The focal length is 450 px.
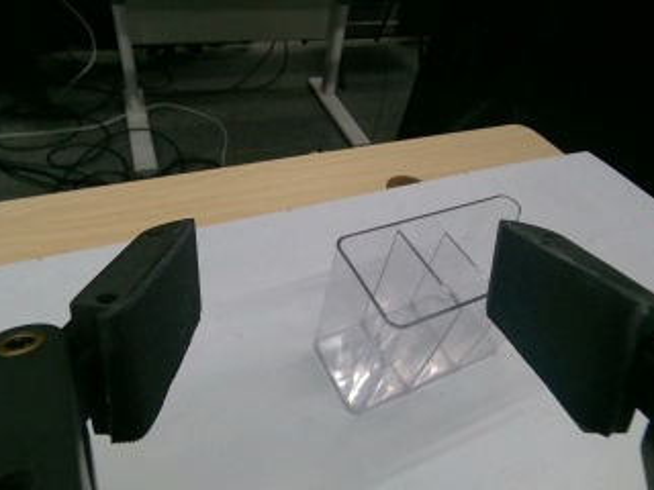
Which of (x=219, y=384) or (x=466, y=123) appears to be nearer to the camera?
(x=219, y=384)

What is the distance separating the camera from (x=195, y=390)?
0.887 ft

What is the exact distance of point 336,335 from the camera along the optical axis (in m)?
0.274

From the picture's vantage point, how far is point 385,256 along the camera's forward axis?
26.1cm

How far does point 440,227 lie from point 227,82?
168.6 centimetres

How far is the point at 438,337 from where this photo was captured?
0.235m

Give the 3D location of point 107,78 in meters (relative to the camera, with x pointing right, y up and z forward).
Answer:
(-0.823, 0.624, 1.635)

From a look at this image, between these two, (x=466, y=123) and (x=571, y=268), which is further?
(x=466, y=123)

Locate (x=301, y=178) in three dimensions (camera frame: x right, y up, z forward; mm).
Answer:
(-27, 69, 460)

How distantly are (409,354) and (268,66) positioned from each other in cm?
188.3

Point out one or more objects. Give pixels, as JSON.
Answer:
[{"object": "clear divided box", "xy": [415, 307]}]

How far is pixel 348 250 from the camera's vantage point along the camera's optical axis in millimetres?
241

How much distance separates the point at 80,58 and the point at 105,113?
415 mm

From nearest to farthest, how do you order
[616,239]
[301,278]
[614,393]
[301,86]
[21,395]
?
[21,395] → [614,393] → [301,278] → [616,239] → [301,86]

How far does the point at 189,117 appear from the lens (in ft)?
5.093

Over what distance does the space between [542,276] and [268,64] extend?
78.88 inches

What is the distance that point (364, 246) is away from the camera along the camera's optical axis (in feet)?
0.808

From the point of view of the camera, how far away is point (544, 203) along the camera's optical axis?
0.457 meters
